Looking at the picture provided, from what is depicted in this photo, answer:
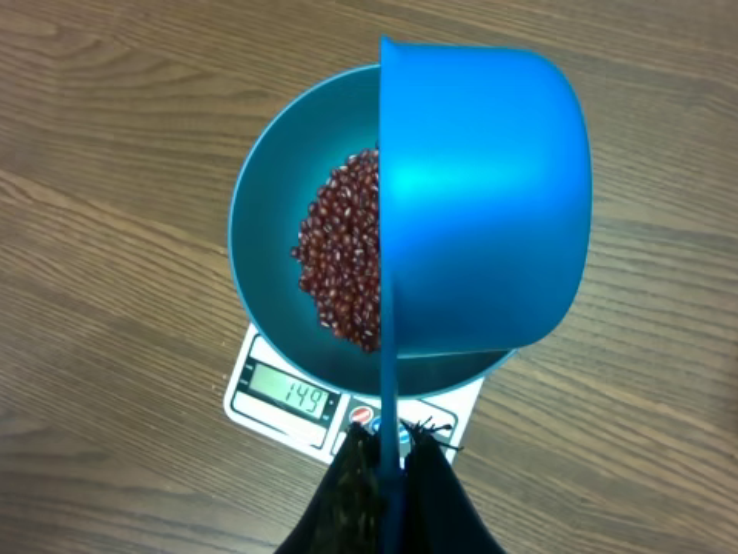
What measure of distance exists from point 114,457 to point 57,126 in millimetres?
255

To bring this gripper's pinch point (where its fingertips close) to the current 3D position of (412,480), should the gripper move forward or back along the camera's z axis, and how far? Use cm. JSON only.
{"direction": "back", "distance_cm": 2.0}

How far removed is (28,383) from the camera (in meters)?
0.380

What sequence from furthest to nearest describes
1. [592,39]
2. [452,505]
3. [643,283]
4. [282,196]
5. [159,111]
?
1. [159,111]
2. [592,39]
3. [643,283]
4. [282,196]
5. [452,505]

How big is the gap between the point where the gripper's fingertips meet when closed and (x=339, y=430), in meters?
0.237

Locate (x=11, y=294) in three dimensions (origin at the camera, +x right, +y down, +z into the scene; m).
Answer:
(-0.267, 0.013, 0.391)

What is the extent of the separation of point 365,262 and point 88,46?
303 mm

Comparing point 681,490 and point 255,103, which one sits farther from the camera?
point 255,103

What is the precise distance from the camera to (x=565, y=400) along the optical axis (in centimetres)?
31.6

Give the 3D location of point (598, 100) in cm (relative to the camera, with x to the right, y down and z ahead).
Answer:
(16.1, -12.3, 33.5)

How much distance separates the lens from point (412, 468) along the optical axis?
0.254 feet

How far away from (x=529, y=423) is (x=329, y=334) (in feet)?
0.473

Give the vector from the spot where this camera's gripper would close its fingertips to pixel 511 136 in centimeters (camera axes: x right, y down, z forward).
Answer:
(2.1, -6.2, 0.2)

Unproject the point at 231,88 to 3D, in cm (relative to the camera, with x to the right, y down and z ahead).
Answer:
(-10.3, -14.2, 38.2)

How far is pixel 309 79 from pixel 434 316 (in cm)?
31.8

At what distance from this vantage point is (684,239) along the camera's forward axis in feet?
1.033

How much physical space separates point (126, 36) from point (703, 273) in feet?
1.507

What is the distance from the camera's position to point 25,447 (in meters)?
0.374

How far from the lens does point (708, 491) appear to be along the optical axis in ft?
0.968

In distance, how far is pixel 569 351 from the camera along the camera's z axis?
31.9cm

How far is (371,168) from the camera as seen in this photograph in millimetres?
302

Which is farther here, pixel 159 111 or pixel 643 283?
pixel 159 111

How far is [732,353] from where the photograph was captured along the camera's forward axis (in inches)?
11.88

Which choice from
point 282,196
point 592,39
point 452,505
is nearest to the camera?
point 452,505

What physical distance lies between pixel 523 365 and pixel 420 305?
24.8 cm

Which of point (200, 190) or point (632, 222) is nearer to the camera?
point (632, 222)

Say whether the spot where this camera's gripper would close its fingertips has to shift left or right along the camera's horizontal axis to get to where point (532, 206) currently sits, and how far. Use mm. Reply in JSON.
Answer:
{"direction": "right", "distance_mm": 25}
